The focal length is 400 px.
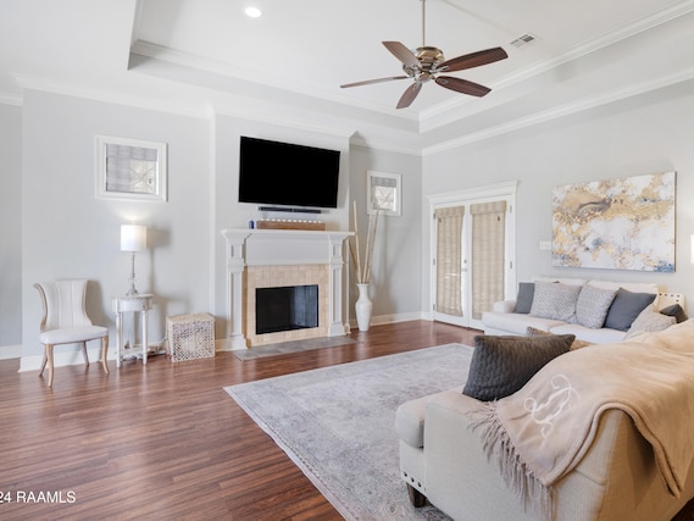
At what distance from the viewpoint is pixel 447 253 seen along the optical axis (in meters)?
6.78

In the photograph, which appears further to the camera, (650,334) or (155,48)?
(155,48)

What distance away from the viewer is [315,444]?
2616mm

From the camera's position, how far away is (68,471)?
2337 mm

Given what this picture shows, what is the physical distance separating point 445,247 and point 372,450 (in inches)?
188

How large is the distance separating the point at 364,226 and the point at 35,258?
4278 mm

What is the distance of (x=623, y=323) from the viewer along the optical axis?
3945 millimetres

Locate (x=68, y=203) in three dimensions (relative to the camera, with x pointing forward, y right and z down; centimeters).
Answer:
(449, -306, -63)

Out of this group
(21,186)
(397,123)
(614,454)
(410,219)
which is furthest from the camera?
(410,219)

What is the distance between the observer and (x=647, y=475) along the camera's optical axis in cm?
138

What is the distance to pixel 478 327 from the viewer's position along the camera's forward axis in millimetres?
6192

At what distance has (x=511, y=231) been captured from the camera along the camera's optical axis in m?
5.75

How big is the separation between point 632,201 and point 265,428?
4.50 m

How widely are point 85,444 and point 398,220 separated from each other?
5.36m

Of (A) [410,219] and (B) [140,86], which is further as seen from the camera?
(A) [410,219]

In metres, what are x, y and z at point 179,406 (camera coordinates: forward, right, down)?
(3.27, -1.35, 1.19)

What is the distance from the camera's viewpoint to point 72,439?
2.71 meters

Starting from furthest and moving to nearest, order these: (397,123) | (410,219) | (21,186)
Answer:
1. (410,219)
2. (397,123)
3. (21,186)

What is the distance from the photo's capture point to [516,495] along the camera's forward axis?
1436 millimetres

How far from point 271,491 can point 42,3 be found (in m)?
3.61

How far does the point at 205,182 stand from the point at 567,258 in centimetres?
476

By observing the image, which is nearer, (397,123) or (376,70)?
(376,70)

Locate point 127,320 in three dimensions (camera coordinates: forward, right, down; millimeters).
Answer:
(4775, -2580, 704)
